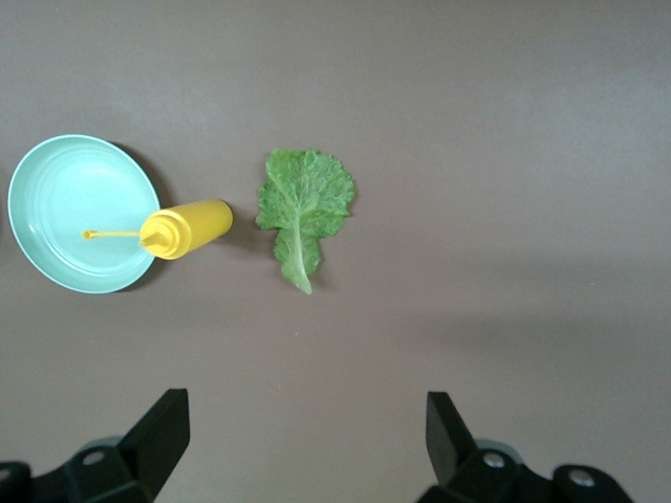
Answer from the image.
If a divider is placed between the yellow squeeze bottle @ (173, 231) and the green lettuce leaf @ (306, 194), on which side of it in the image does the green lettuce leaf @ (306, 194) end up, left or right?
right

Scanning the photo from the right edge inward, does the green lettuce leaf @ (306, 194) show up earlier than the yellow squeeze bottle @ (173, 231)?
yes

